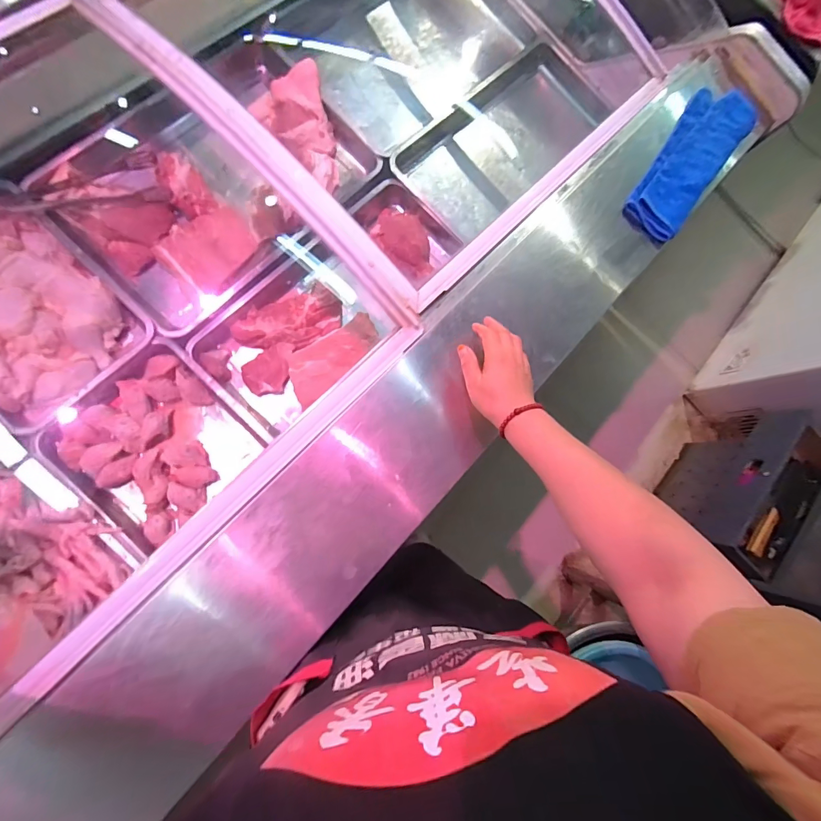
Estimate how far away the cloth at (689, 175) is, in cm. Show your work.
Opposite edges: (739, 91), (636, 229)
Actual size: about 31.3 cm
Size in pixels = sqrt((739 - 636)^2 + (229 - 91)^2) = 172 px
Focal length: about 400 px
Distance = focal length * actual size / size in pixels = 400 * 31.3 / 172 = 72.8 cm
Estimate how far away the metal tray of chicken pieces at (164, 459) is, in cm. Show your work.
Opposite edges: (91, 500), (209, 386)
Actual size: about 30.4 cm
Size in pixels = sqrt((209 - 91)^2 + (500 - 386)^2) = 164 px
Distance = focal length * actual size / size in pixels = 400 * 30.4 / 164 = 74.1 cm
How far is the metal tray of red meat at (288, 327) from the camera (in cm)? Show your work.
Opposite edges: (219, 395), (350, 272)
Actual size: about 37.4 cm
Size in pixels = sqrt((350 - 219)^2 + (395 - 272)^2) = 180 px
Distance = focal length * actual size / size in pixels = 400 * 37.4 / 180 = 83.1 cm
